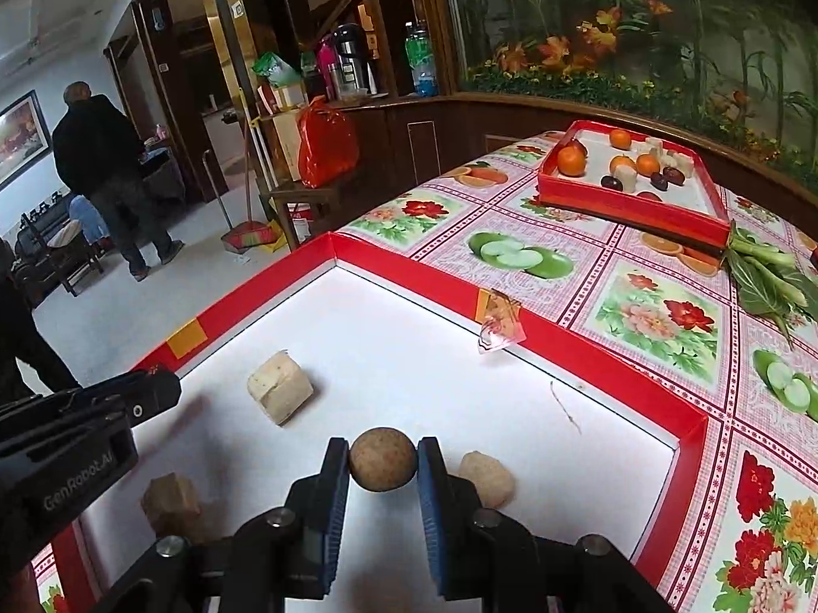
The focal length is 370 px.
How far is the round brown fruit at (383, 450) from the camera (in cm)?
11.6
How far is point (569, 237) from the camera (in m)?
0.27
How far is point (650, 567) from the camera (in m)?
0.09
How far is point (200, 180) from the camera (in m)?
2.92
